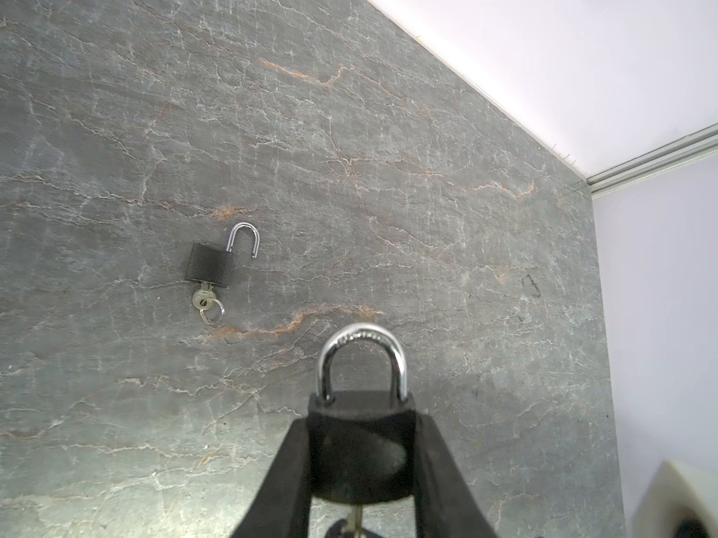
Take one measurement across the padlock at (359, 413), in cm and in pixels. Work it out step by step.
True size ≈ 3.1 cm
Edge pixels: (307, 417), (414, 409)
Size in the image = √((414 − 307)² + (417 − 409)²) = 107 px
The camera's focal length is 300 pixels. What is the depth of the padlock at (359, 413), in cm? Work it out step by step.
Distance from the camera = focal length × true size ÷ size in the image = 300 × 3.1 ÷ 107 = 8.7 cm
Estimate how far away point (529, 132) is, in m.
0.587
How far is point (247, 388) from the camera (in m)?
0.253
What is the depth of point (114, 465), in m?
0.203
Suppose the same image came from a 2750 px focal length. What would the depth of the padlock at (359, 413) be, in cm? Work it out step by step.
Distance from the camera = focal length × true size ÷ size in the image = 2750 × 3.1 ÷ 107 = 79.7 cm
